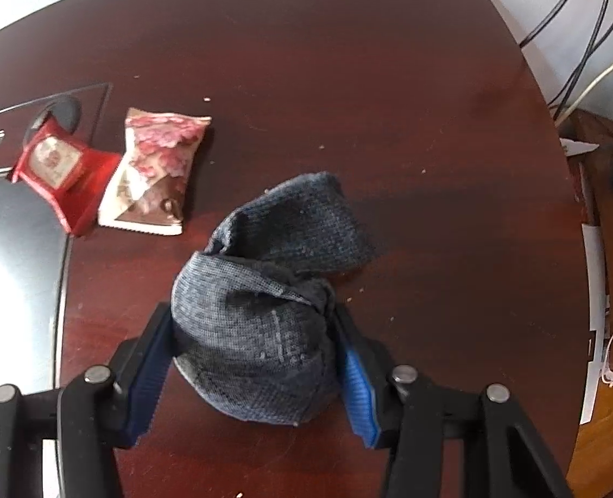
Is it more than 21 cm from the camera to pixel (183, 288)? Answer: nope
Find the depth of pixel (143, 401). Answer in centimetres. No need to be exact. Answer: 7 cm
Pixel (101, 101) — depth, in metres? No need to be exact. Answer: 0.20 m
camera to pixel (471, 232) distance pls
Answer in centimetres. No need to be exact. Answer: 18 cm
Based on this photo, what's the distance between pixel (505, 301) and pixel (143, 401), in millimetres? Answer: 187 mm
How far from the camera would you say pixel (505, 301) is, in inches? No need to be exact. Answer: 7 in
